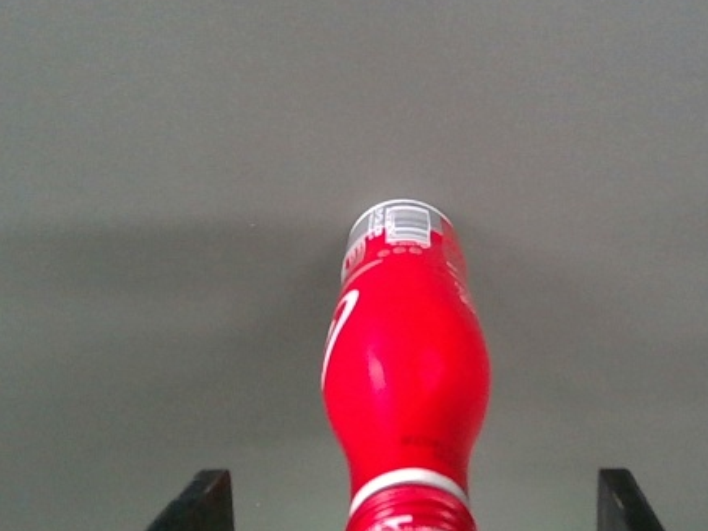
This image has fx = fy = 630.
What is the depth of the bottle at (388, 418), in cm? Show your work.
True span ≈ 3.9 cm
Edge pixels: (330, 418), (483, 418)
Apparent span = 483 - 330 = 153 px
Depth = focal length × true span / apparent span = 630 × 3.9 / 153 = 16.1 cm
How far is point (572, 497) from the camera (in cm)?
35.6
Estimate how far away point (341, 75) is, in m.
0.260
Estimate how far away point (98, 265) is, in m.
0.281
